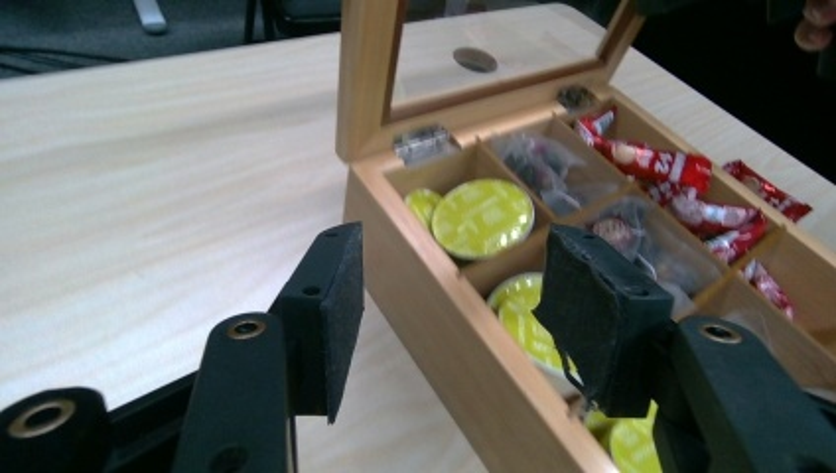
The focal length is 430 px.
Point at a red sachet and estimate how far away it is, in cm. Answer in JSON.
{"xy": [791, 205], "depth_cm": 37.0}
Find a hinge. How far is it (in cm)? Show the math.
Position in the image: (424, 142)
Edge pixels: (421, 128), (429, 158)
Apparent size = √((429 - 421)² + (158 - 128)²) = 31 px
True size ≈ 1.8 cm
Depth = focal length × true size / apparent size = 430 × 1.8 / 31 = 25.0 cm
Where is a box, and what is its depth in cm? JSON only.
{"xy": [430, 288], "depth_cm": 19.3}
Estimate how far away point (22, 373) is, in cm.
19.7
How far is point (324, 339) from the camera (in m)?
0.072
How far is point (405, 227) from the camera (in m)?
0.199
